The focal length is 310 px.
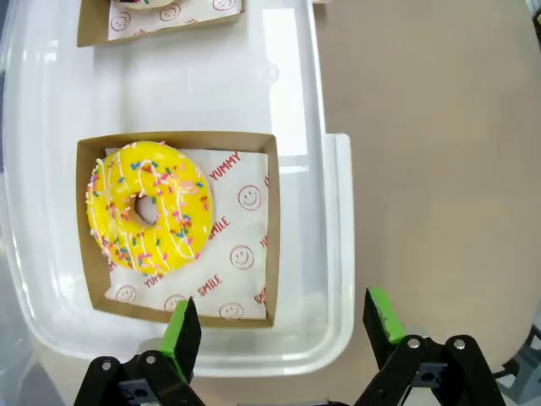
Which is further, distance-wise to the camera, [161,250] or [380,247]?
[380,247]

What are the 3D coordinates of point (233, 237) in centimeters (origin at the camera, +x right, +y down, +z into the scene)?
(-2.7, 2.2, 22.6)

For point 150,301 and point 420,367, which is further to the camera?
point 150,301

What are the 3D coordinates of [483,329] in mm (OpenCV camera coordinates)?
(224, 128, 248)

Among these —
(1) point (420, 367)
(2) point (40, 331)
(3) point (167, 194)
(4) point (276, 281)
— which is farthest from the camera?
(2) point (40, 331)

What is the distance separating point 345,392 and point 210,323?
15.6 centimetres

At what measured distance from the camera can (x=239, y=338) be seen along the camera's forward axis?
22.5 cm

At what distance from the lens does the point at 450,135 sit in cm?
22.0

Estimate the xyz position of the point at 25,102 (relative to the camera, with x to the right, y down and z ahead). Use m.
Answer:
(-0.229, -0.098, 0.209)

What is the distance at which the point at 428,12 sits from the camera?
0.204 meters

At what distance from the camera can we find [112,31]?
0.196m

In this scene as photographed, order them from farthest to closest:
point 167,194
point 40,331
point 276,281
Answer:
point 40,331 > point 276,281 > point 167,194

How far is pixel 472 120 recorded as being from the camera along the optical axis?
21.8 cm

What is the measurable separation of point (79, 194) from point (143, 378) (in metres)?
0.156

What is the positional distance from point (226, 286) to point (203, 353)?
6.0 cm

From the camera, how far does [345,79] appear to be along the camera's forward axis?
214 mm

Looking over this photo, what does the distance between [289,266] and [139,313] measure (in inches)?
4.76

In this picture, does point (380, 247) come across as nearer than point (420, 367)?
No

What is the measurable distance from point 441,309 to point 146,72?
32.6 centimetres

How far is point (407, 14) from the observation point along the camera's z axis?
205 millimetres

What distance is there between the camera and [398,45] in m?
0.209

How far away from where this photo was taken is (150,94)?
0.693 feet

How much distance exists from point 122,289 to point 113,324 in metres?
0.047
